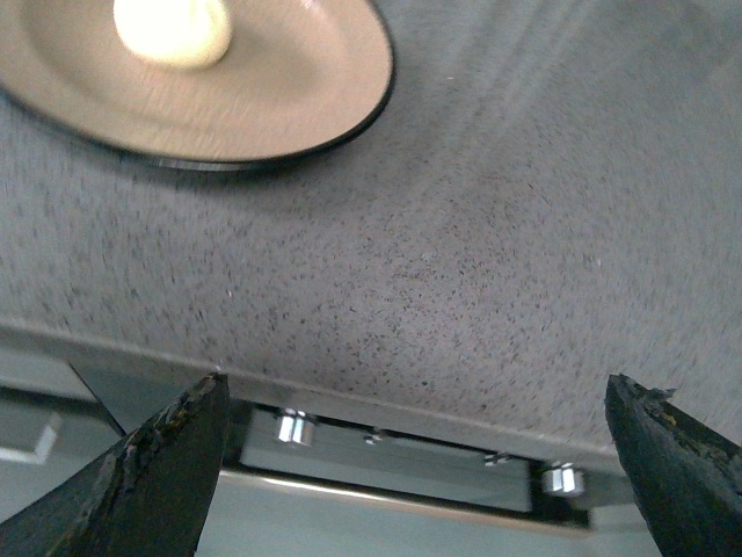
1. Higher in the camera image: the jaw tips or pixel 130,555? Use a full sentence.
In the camera image, the jaw tips appear higher than pixel 130,555.
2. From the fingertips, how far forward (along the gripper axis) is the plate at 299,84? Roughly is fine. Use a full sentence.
The fingertips would come level with the plate at 299,84 after a forward move of 23 centimeters.
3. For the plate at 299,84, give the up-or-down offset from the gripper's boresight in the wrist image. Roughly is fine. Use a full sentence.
Viewed through the wrist-mounted camera, the plate at 299,84 is displaced vertically from the gripper's boresight by 4 centimeters up.
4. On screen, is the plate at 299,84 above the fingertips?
Yes.
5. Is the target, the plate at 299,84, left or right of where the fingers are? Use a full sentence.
The side of the gripper that the plate at 299,84 is on is the left.
